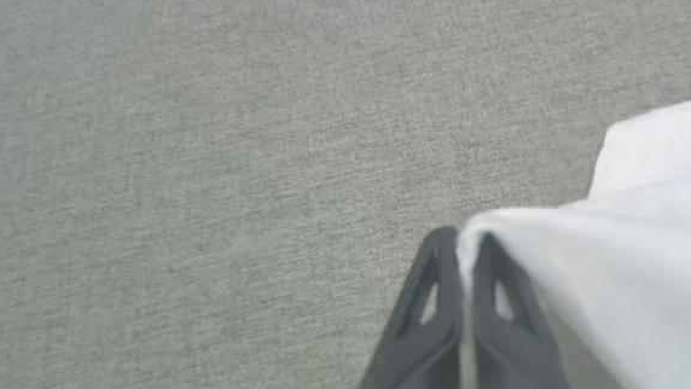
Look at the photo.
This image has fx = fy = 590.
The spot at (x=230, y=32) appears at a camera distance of 251 millimeters.
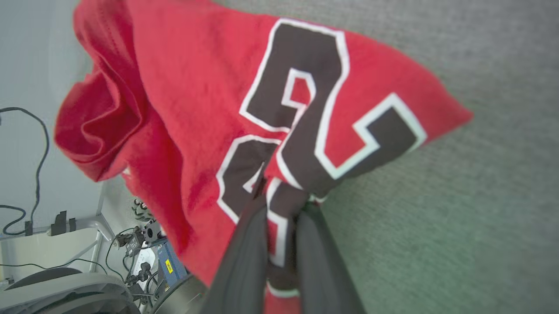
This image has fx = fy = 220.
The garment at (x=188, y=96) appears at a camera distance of 114 millimeters.
